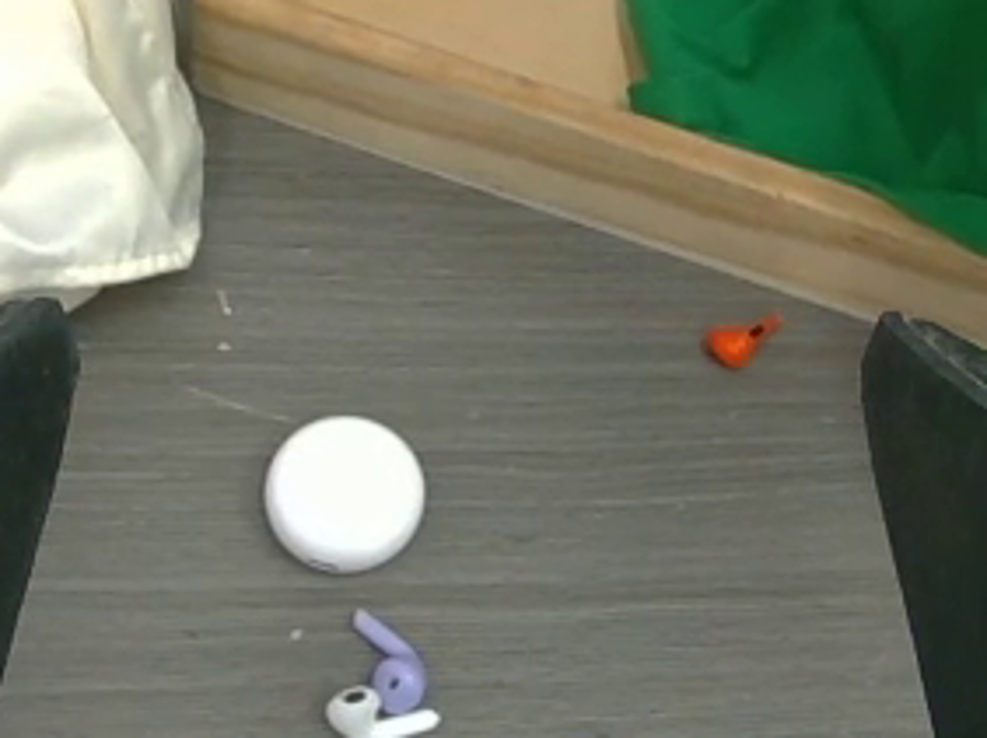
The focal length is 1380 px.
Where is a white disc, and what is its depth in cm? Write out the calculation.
Position in the image: (348, 494)
Endpoints: (267, 494), (425, 494)
Size in pixels = 425 - 267 = 158 px
Real size ≈ 4.8 cm
Distance from the camera = focal length · real size / size in pixels = 1380 · 4.8 / 158 = 41.9 cm
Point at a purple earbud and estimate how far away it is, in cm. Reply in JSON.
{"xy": [400, 680], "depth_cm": 39.4}
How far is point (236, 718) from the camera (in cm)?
39.1
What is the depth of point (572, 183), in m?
0.512
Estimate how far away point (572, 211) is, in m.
0.522
